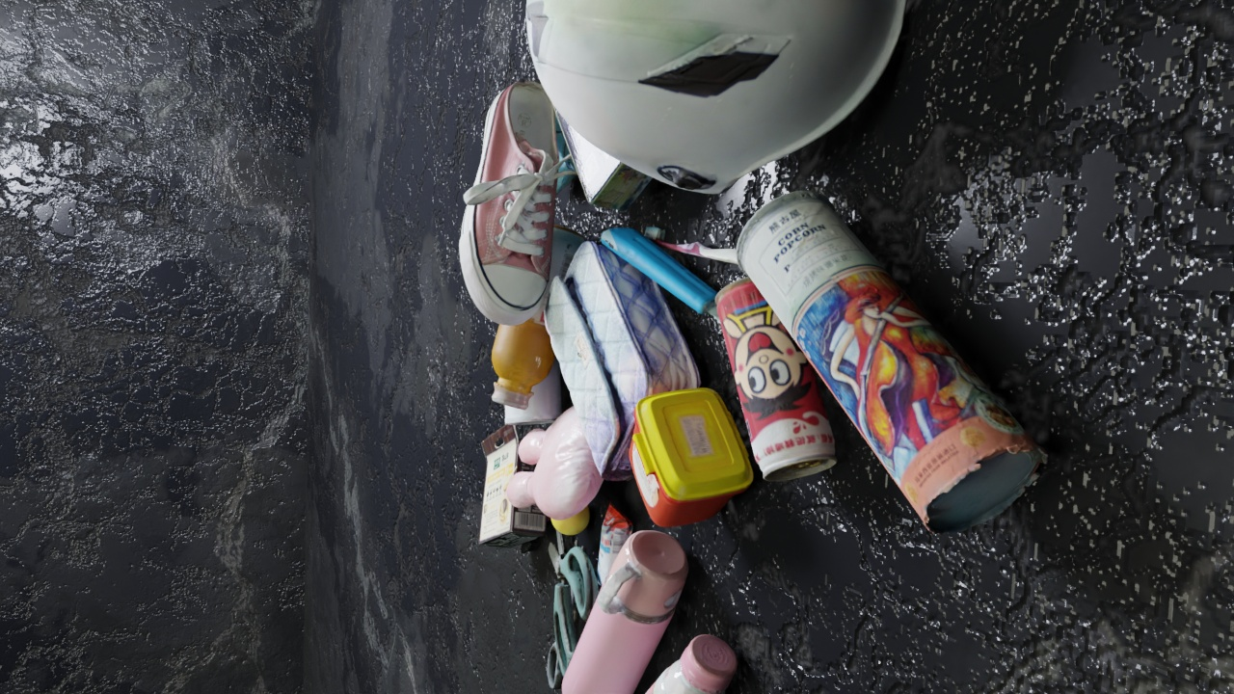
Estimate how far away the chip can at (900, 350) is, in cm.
50.6
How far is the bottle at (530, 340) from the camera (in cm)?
90.8
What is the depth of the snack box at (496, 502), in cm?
102.2
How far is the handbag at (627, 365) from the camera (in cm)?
78.8
